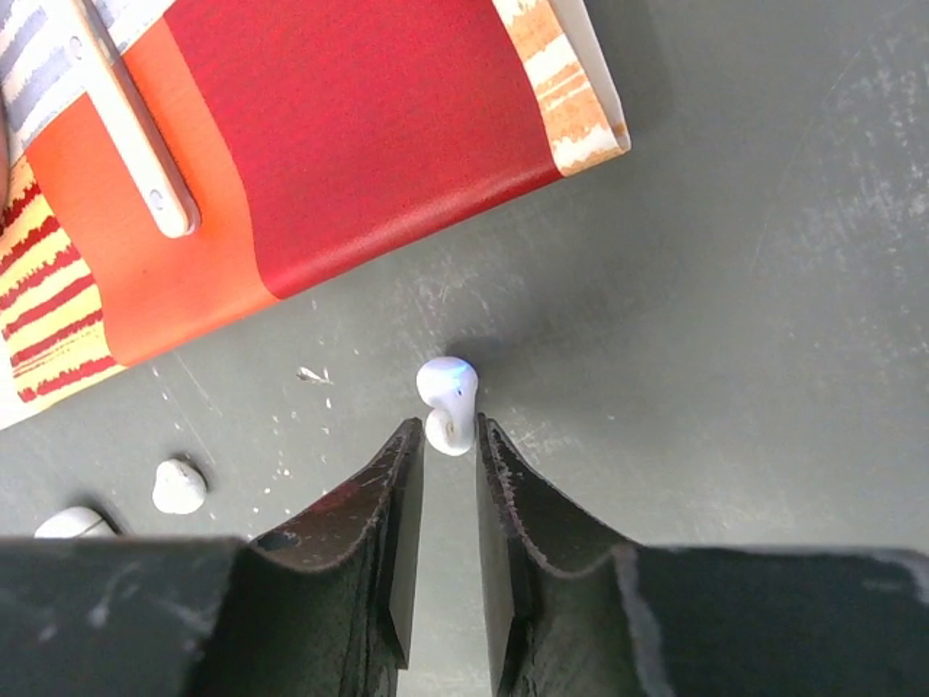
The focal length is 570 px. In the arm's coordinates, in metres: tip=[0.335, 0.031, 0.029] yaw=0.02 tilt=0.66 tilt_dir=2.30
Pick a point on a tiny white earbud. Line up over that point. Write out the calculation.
Tiny white earbud: at (446, 381)
Where the gripper would land: (450, 430)
Error right in the image: about -0.004 m
Error up in the image: about 0.012 m
Image right, in the arm's axes = (cos(yaw), sin(yaw)) = (cos(0.02), sin(0.02)) = (1.000, 0.020)
Image up, in the arm's axes = (-sin(yaw), cos(yaw)) = (-0.020, 1.000)
Move = error right * image right + error up * image up = -0.004 * (1.000, 0.020) + 0.012 * (-0.020, 1.000) = (-0.004, 0.012) m
Target = tip + move = (0.335, 0.031) + (-0.004, 0.012) = (0.331, 0.043) m
Length of the move = sqrt((-0.004)^2 + 0.012^2) = 0.013 m
Lined up to begin with (within 0.02 m)? 0.013 < 0.02, so yes
